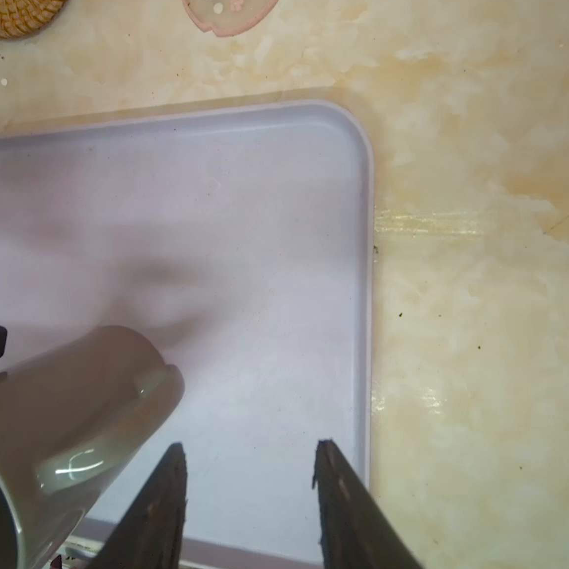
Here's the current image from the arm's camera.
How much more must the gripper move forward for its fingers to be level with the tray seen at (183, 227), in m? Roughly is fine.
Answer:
About 0.14 m.
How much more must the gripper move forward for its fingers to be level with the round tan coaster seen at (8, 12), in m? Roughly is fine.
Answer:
About 0.20 m.
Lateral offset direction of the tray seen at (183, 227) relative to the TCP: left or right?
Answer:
Confirmed: left.
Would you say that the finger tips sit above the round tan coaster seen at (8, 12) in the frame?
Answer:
No.
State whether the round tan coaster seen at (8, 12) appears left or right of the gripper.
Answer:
I'd say left.
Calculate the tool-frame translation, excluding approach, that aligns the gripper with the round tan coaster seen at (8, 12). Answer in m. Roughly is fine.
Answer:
You'd move 0.15 m to the left and 0.13 m up.
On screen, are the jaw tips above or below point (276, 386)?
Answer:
The jaw tips appear below point (276, 386) in the frame.
